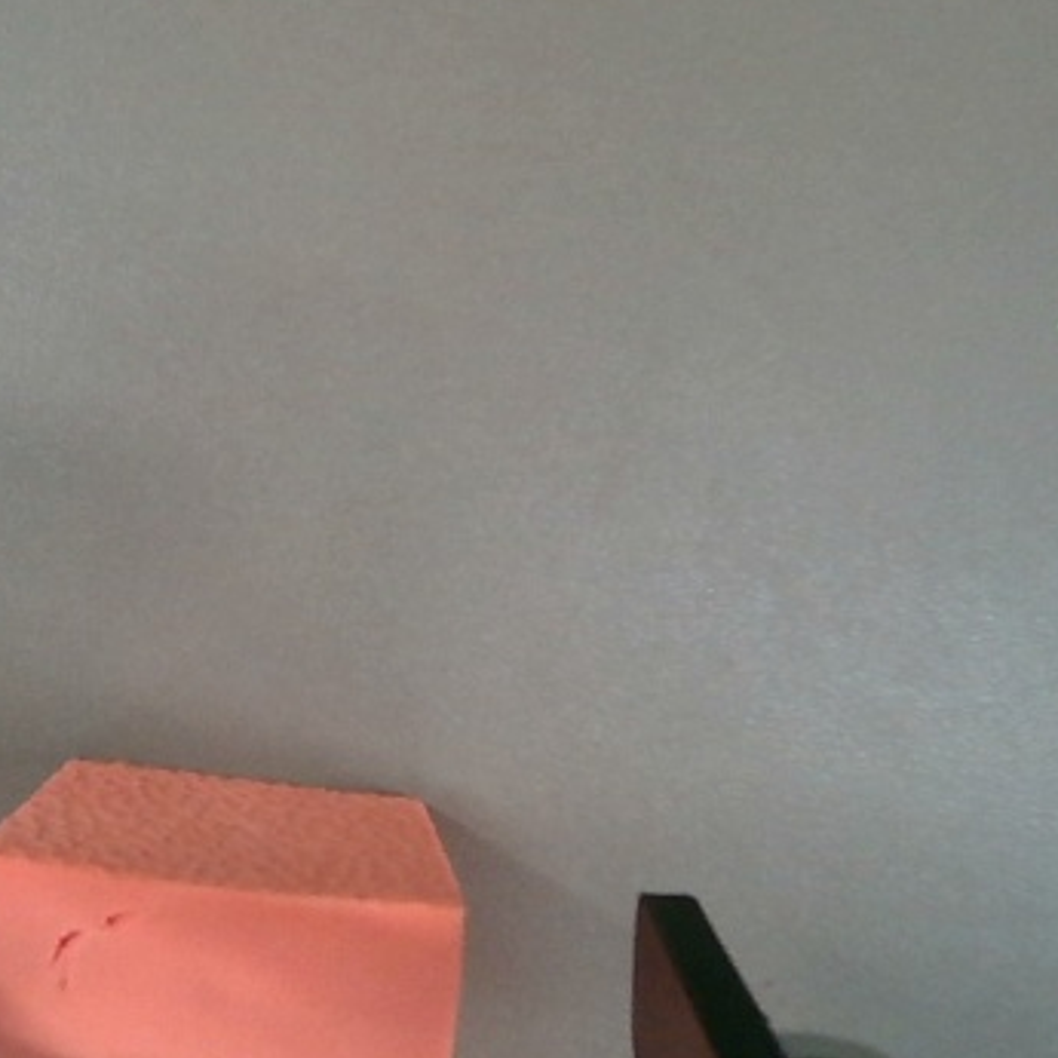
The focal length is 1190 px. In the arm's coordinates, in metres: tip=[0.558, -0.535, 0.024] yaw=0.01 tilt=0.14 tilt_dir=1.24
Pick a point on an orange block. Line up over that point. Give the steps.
Orange block: at (203, 1013)
Spot straight below the gripper: (284, 962)
Gap right in the image: about -0.008 m
Gap up in the image: about 0.006 m (as if seen from straight overhead; perspective puts the point's pixel below the landing spot)
Image right, in the arm's axes = (cos(yaw), sin(yaw)) = (cos(0.01), sin(0.01)) = (1.000, 0.010)
Image up, in the arm's axes = (-sin(yaw), cos(yaw)) = (-0.010, 1.000)
Move = gap right * image right + gap up * image up = -0.008 * (1.000, 0.010) + 0.006 * (-0.010, 1.000) = (-0.008, 0.006) m
New position = tip + move = (0.558, -0.535) + (-0.008, 0.006) = (0.550, -0.529) m
Distance to move = sqrt((-0.008)^2 + 0.006^2) = 0.010 m
Lined up before the move (within 0.02 m)? 0.010 < 0.02, so yes
